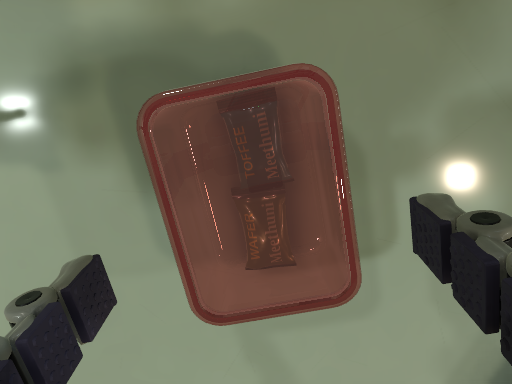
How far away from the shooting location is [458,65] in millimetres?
213

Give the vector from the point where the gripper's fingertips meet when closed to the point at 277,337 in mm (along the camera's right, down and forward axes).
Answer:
(15, 80, 125)

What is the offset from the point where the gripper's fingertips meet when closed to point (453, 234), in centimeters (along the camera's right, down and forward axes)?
(5.6, -1.1, -3.8)

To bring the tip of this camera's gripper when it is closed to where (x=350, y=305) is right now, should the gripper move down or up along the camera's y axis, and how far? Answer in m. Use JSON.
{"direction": "down", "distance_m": 0.054}

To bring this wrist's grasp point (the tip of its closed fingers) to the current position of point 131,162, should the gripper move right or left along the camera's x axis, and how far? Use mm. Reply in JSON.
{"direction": "left", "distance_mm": 74}

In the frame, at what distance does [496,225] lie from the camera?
4.26 inches

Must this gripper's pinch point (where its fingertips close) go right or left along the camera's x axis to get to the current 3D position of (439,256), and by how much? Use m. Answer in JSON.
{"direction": "right", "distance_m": 0.058}

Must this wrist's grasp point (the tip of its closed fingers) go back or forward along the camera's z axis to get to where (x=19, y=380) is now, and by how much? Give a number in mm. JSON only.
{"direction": "back", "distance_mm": 49}

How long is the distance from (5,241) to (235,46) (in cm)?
19.0

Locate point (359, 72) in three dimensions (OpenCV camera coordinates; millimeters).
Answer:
(57, -66, 214)

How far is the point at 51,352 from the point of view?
11.2cm

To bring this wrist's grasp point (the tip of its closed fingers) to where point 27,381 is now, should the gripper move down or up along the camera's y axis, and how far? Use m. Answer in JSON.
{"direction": "down", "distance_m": 0.030}

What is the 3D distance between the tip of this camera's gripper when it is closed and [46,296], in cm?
7.1

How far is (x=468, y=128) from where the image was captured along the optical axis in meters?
0.224

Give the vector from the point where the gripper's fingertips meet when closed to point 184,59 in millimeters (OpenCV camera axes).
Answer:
(-39, -95, 64)

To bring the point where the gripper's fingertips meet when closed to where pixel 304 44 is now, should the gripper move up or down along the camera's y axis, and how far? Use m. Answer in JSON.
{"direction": "up", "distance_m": 0.102}

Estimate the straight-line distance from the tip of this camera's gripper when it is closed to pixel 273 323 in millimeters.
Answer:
140

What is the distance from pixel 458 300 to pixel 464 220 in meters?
0.024

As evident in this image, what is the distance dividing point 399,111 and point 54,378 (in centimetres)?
20.3

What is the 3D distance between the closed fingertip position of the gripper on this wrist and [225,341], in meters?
0.153
